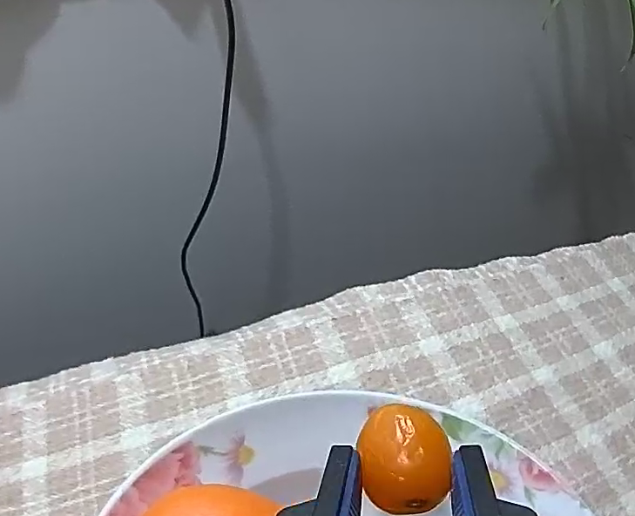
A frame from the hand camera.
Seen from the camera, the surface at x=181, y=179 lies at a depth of 37.1 centimetres.
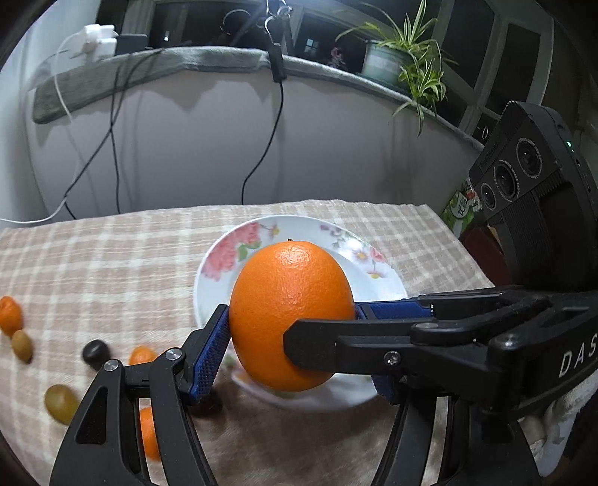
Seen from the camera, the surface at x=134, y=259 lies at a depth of 18.7 centimetres.
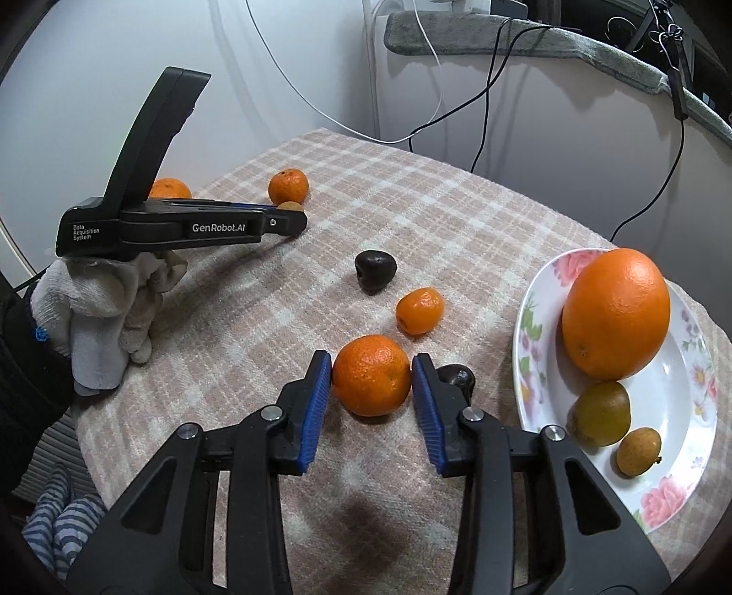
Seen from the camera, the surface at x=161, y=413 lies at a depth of 12.7 centimetres.
